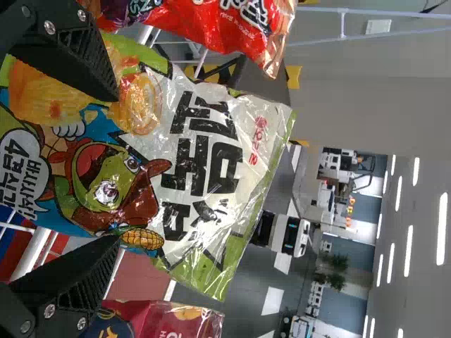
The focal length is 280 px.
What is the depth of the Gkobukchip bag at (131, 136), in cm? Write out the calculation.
Actual size ≈ 13.4 cm
Edge pixels: (91, 235), (164, 59)
Size in pixels = √((164 − 91)² + (235 − 59)²) = 191 px
Depth = focal length × actual size / size in pixels = 280 × 13.4 / 191 = 19.6 cm
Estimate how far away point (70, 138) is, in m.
0.177
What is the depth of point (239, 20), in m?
0.250
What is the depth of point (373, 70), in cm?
144.6
